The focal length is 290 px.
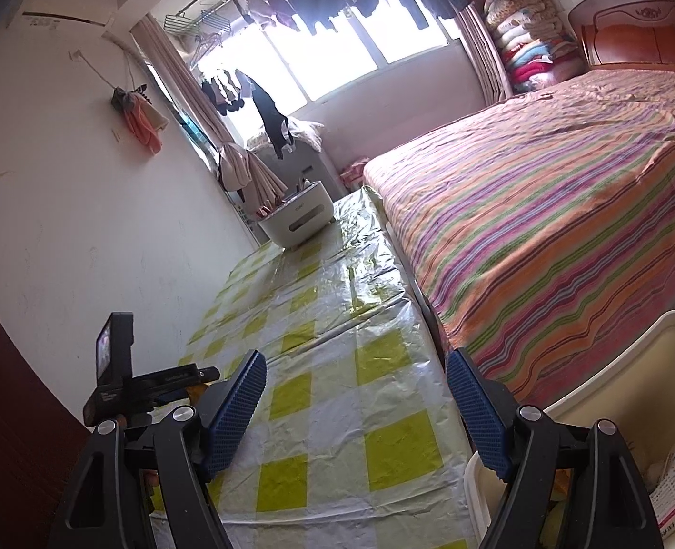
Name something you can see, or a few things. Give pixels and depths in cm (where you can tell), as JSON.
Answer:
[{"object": "cream trash bin", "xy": [658, 388]}, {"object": "striped cover", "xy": [566, 182], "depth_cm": 30.7}]

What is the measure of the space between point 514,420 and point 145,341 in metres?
0.94

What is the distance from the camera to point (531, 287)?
26.0 cm

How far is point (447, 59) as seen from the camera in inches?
81.50

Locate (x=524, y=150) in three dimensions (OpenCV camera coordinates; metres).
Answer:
(0.394, -0.267, 0.490)

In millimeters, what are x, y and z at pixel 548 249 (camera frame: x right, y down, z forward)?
(225, -29, 255)

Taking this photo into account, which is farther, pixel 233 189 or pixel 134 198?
pixel 233 189

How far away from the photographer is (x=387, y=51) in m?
2.12

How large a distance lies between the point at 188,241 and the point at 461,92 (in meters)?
2.61

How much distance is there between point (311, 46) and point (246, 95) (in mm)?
1049

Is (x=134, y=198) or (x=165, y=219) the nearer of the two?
(x=134, y=198)

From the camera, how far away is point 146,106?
0.99 m

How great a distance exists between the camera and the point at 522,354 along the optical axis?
0.880 feet

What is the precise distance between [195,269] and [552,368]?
3.986 feet

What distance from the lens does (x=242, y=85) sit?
1592 millimetres

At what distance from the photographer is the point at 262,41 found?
2011 millimetres

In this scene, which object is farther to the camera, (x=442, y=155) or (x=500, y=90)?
(x=500, y=90)

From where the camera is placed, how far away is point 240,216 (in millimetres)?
1737
